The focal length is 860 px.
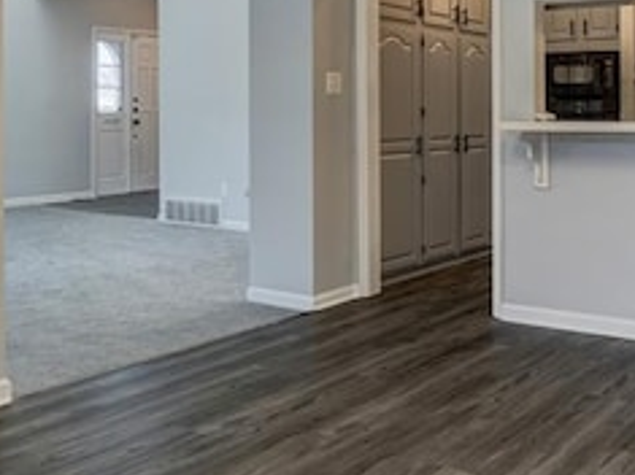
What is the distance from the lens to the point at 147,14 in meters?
12.1

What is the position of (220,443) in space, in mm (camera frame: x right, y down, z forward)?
(-328, 733, 3360)

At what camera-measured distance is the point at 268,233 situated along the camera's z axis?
5.48m

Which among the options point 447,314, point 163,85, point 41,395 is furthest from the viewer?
point 163,85

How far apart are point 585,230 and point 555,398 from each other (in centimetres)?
126

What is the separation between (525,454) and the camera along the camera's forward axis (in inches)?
122

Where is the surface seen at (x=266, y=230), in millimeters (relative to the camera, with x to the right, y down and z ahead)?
(-291, -61, 5490)

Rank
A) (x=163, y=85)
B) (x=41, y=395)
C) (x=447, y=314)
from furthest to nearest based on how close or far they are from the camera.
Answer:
(x=163, y=85) → (x=447, y=314) → (x=41, y=395)

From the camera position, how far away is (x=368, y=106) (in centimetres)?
541

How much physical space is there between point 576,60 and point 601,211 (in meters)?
2.47

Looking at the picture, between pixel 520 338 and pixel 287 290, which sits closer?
pixel 520 338

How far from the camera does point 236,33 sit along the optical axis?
29.6 ft

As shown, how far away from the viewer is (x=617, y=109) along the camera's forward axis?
6333 millimetres

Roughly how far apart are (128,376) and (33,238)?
452cm

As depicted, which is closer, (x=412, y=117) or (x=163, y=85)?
(x=412, y=117)

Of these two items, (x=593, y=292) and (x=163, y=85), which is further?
(x=163, y=85)

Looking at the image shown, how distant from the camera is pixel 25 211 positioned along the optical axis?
1043cm

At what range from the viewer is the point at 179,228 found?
354 inches

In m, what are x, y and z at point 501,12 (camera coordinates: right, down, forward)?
(1.04, -1.27, 4.65)

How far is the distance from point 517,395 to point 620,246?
1.22m

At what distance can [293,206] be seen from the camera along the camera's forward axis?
5.32 metres

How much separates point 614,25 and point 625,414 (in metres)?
4.06

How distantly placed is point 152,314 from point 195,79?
462 centimetres
